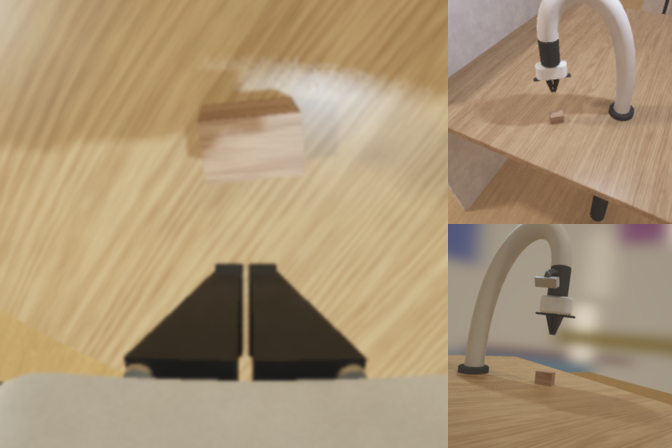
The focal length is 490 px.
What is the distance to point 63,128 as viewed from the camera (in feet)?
0.819

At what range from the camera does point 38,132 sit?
250 millimetres

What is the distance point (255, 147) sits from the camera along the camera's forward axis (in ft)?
0.722

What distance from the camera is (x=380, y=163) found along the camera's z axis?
260mm

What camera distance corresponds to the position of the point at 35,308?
0.996ft

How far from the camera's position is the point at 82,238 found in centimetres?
28.0

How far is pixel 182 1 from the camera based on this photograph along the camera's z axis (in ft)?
0.725

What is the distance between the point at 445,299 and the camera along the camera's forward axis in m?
0.304
